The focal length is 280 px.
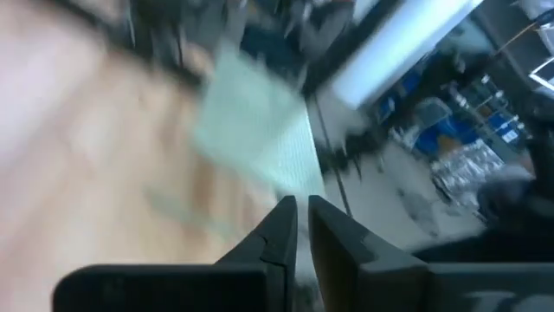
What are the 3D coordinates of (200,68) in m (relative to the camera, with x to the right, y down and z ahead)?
(-0.191, -0.220, 0.680)

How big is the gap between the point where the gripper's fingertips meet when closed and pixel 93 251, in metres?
0.302

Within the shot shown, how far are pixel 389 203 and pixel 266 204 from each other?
285.0 centimetres

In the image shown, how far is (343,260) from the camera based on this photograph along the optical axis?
0.220ft

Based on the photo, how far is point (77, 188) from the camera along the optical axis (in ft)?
1.108

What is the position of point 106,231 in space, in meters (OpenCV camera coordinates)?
(-0.202, 0.086, 0.327)

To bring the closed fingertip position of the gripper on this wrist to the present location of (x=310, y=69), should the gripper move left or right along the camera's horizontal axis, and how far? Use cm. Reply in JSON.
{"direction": "right", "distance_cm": 6.1}

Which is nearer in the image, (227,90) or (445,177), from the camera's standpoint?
(227,90)

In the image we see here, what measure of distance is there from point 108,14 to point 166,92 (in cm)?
21.6

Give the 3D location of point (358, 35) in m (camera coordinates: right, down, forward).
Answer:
(0.164, -0.253, 0.572)

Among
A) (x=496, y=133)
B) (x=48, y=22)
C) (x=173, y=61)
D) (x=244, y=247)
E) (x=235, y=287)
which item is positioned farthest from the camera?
(x=496, y=133)

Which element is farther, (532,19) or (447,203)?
(532,19)

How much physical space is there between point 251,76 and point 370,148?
393 millimetres

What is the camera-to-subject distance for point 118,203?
35.9cm

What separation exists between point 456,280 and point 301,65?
633 millimetres

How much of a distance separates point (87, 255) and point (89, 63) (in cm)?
35.0

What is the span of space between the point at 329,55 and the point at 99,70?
17.57 inches

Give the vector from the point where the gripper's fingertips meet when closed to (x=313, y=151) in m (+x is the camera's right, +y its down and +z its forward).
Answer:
(0.052, -0.032, 0.387)

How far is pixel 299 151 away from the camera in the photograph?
462 mm

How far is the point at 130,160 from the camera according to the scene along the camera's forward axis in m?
0.410

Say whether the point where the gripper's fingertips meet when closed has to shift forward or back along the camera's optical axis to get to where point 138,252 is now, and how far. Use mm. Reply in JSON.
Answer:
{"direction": "forward", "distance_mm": 227}

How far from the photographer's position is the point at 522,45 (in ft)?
13.725

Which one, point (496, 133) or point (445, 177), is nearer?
point (445, 177)

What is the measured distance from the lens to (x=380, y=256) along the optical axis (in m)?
0.062

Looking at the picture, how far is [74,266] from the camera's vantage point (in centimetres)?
28.6

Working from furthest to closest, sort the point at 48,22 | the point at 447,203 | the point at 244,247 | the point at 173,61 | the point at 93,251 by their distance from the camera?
the point at 447,203, the point at 173,61, the point at 48,22, the point at 93,251, the point at 244,247

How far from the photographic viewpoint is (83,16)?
53.5 centimetres
